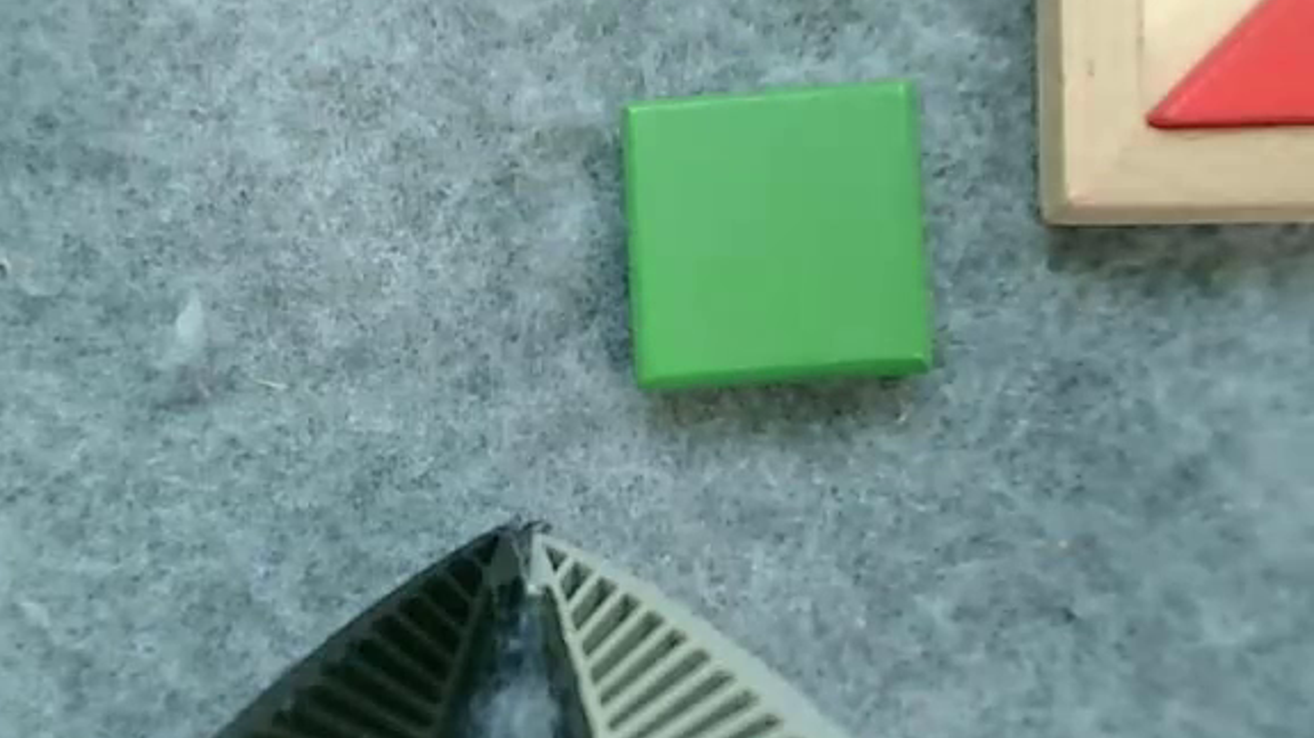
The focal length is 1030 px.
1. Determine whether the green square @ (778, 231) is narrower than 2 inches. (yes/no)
yes
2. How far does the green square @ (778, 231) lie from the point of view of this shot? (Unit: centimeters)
~12.2 centimeters
